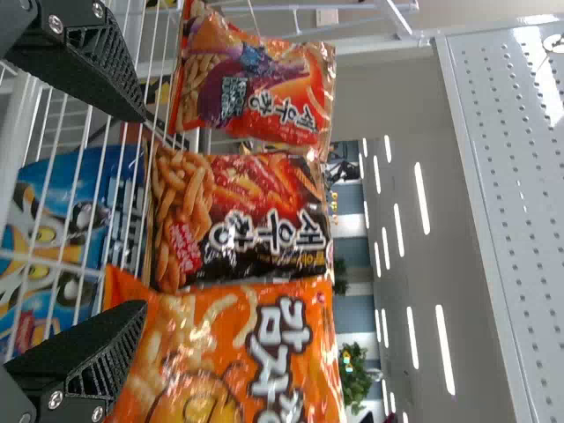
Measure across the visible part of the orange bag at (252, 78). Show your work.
True size ≈ 20.2 cm
Edge pixels: (177, 65), (333, 93)
Apparent size = sqrt((333 - 177)^2 + (93 - 65)^2) = 158 px
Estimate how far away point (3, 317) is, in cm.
32.7
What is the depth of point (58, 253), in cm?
36.7
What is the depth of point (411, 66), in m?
1.75
